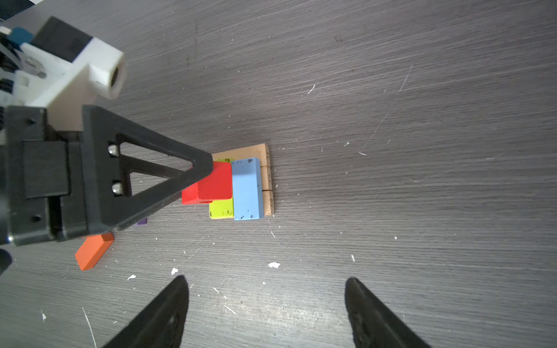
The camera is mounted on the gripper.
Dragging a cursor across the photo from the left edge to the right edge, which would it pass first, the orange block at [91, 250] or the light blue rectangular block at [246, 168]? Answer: the orange block
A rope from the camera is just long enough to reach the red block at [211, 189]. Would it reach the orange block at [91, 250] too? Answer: no
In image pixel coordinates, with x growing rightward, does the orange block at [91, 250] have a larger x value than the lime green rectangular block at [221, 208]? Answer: no
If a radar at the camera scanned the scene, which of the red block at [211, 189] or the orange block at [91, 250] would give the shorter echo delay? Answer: the red block
